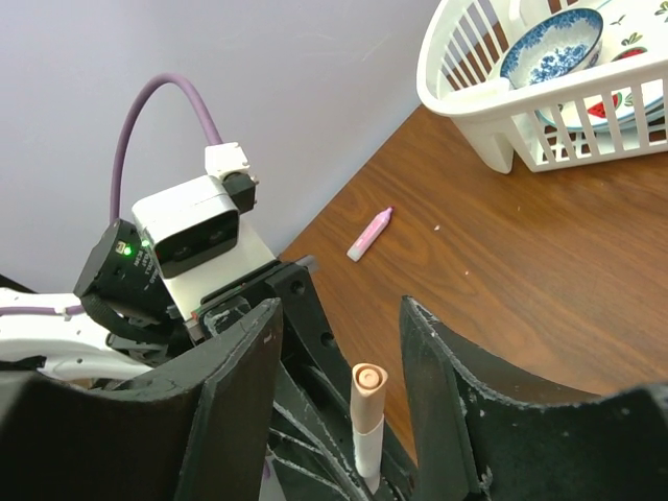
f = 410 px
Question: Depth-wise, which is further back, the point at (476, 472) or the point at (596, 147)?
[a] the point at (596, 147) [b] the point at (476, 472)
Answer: a

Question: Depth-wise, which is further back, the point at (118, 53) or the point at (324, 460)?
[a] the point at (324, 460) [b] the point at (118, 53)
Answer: b

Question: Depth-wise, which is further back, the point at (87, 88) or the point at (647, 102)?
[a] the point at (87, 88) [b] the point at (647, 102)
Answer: a

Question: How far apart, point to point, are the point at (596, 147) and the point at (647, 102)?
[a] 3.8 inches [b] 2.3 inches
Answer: b

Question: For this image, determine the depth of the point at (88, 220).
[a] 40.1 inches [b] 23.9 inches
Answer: b

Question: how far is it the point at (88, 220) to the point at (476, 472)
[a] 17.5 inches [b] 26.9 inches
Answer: b

